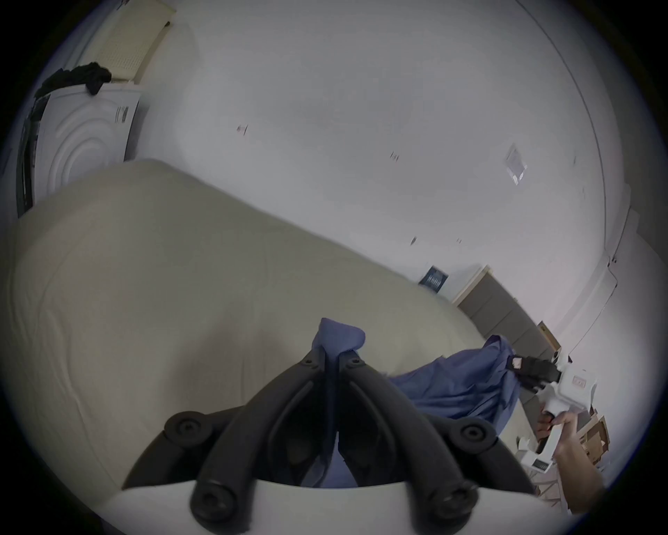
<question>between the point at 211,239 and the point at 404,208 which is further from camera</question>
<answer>the point at 404,208</answer>
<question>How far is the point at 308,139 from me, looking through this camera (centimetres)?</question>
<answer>67.9 cm</answer>
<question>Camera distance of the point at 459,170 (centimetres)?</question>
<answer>76.0 cm</answer>
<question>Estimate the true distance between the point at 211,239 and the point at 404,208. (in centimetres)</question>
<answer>81.5 cm</answer>
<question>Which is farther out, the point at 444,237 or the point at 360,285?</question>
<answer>the point at 444,237</answer>
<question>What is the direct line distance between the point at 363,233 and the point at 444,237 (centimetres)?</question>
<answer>47.4 cm</answer>
